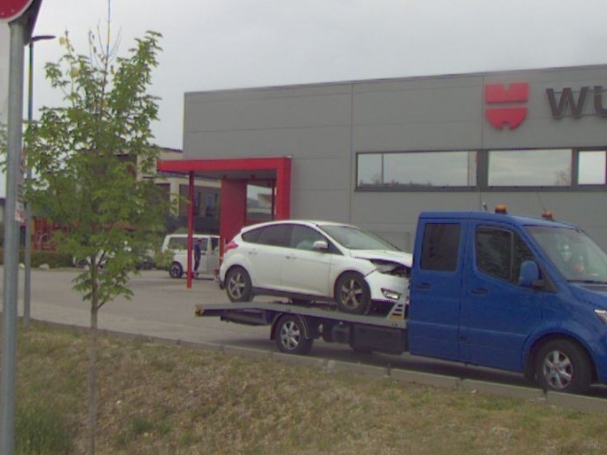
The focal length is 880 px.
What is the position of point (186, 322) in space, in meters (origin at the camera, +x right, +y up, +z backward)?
(-2.56, -2.00, -19.03)

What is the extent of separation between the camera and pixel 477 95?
89.5 ft

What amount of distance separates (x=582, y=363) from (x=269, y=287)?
5.59 m

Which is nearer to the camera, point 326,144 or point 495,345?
point 495,345

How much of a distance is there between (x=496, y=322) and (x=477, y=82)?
16472 mm

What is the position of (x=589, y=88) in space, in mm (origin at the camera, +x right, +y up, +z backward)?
(7809, 3730, -26087)

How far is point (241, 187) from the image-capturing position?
3498 cm

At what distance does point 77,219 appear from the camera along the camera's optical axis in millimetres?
9750

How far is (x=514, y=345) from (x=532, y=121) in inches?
631

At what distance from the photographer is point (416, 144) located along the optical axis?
91.5ft

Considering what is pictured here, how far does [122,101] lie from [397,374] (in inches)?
212

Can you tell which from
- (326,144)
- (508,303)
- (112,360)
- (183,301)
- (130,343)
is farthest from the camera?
(326,144)

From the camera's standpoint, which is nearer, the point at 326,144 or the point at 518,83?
the point at 518,83

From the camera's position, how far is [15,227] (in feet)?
11.0

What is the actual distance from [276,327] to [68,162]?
6.60 meters

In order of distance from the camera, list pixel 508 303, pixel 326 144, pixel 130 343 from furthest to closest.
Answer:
pixel 326 144 > pixel 130 343 > pixel 508 303

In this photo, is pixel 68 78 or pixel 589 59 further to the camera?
pixel 589 59

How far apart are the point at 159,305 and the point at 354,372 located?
36.8ft

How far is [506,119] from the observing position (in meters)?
26.9

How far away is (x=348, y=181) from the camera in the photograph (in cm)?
2869

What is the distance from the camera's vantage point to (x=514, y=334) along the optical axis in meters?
11.7

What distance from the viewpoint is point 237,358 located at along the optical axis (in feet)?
44.8

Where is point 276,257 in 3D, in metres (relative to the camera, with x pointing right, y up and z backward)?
(-0.49, -0.48, -14.88)
